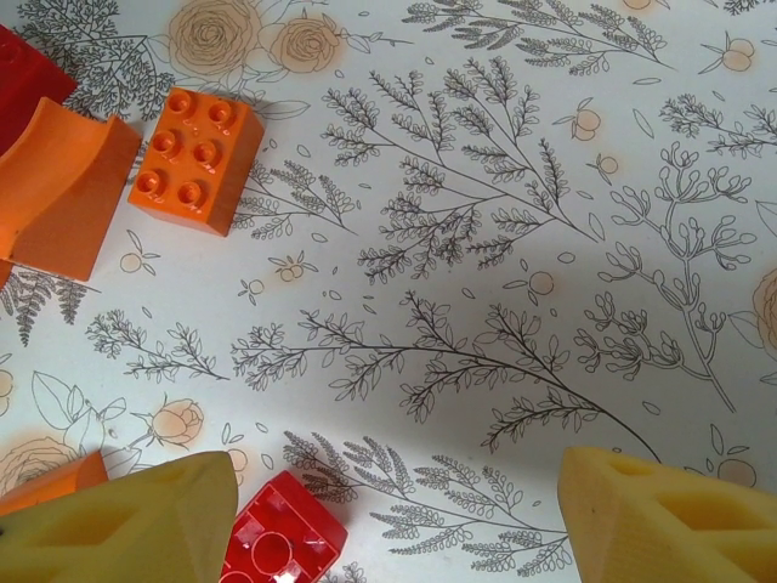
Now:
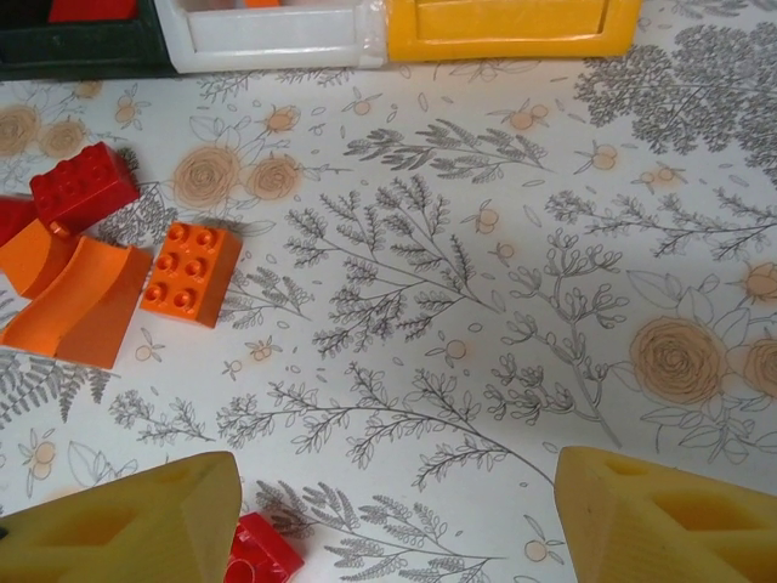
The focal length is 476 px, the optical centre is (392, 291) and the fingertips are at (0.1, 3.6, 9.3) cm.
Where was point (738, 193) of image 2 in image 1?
out of view
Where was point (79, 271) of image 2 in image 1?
[39, 147]
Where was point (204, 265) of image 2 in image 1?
[219, 150]
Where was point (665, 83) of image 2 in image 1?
out of view
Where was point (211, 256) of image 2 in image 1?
[228, 139]
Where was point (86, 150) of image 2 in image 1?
out of view
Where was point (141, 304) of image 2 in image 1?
[129, 197]
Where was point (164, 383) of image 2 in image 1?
[160, 303]
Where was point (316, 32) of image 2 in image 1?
out of view
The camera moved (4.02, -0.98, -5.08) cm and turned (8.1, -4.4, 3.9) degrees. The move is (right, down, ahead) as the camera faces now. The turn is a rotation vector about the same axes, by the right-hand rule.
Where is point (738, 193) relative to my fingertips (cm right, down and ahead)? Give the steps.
Match in image 1: out of view, so can't triangulate
Estimated depth ≈ 22.8 cm
Right of the camera ≈ 16.9 cm
Down from the camera ≈ -4.7 cm
Offset = (right, down, depth) - fingertips = (16.9, -4.7, 22.8) - (0.1, 3.6, 9.3) = (16.8, -8.3, 13.5) cm
Between the fingers? no
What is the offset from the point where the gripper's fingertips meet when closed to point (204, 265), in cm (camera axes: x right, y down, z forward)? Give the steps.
Match in image 1: (219, 150)
Lens distortion: small
Corrected for the turn = (219, 150) rotated by (-8.1, 4.4, -3.9) degrees = (257, 233)
Parallax in x = 257 - 204 = 53 px
Pixels from centre = 257 - 392 = -135 px
Depth = (focal length × move right - pixels from centre × move ahead) / parallax = (476 × 4.02 - (-135) × (-5.08)) / 53 = (1913.52 - 685.8) / 53 = 1227.72 / 53 = 23.2 cm
Right of the camera = (x - centre x) × depth / focal length = (204 - 392) × 23.2 / 476 = -9.2 cm
Down from the camera = (y - centre y) × depth / focal length = (265 - 291) × 23.2 / 476 = -1.3 cm
Offset = (right, down, depth) - fingertips = (-9.2, -1.3, 23.2) - (0.1, 3.6, 9.3) = (-9.3, -4.9, 13.9) cm
Between the fingers? no
